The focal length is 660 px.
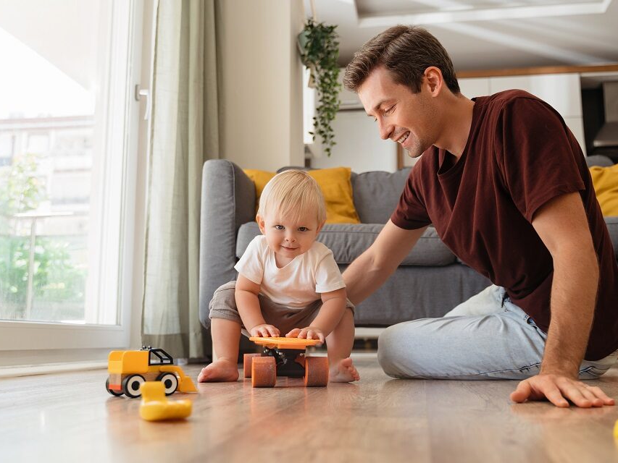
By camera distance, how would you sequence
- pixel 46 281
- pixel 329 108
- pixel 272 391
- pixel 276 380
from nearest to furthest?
pixel 272 391, pixel 276 380, pixel 46 281, pixel 329 108

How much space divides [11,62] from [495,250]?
5.72ft

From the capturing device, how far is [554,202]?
1205 millimetres

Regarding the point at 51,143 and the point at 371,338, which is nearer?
the point at 51,143

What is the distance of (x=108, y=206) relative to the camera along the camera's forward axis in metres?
2.98

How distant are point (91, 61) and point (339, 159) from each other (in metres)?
3.88

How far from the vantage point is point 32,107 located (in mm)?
2409

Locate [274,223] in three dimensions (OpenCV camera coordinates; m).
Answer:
(-0.09, -0.02, 1.72)

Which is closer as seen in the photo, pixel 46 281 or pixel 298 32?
pixel 46 281

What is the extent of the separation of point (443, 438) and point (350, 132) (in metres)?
5.97

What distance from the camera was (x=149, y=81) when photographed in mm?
3204

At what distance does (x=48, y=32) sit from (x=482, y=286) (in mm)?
1888

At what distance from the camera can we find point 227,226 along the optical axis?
266 centimetres

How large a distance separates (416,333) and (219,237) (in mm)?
1102

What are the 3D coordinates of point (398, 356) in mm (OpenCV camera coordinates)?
(246, 342, 1795)

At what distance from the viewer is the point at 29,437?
0.77 m

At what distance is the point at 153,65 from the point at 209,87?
0.44 meters

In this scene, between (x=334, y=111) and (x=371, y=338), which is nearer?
(x=334, y=111)

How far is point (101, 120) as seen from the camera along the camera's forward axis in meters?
2.95

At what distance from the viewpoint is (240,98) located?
3.81m

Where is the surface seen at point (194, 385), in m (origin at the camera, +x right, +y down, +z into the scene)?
(-0.23, 0.31, 1.33)

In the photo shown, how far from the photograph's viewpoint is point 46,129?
8.14 ft

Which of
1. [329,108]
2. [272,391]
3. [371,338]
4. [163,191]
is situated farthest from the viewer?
[371,338]
